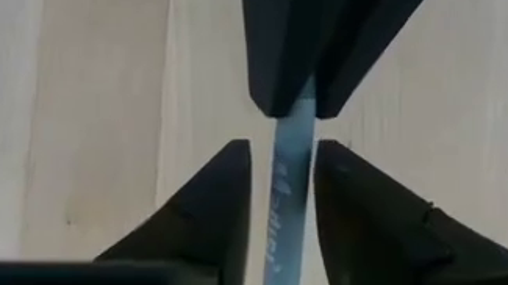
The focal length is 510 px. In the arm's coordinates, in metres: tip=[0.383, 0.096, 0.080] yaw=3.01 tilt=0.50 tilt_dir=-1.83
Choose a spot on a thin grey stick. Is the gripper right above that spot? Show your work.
Thin grey stick: pixel (285, 214)
Going straight down, the gripper lands at: (285, 166)
Error right in the picture ≈ -0.001 m
Error up in the picture ≈ -0.009 m
Picture right, in the arm's axes = (cos(yaw), sin(yaw)) = (cos(3.01), sin(3.01)) = (-0.991, 0.131)
Picture up, in the arm's axes = (-sin(yaw), cos(yaw)) = (-0.131, -0.991)
Move = error right × picture right + error up × picture up = -0.001 × (-0.991, 0.131) + (-0.009) × (-0.131, -0.991) = (0.002, 0.009) m
Target = tip + move = (0.383, 0.096) + (0.002, 0.009) = (0.385, 0.105) m
Length of the move = √(0.002² + 0.009²) = 0.009 m
Lined up (within 0.02 m)? 0.009 < 0.02, so yes
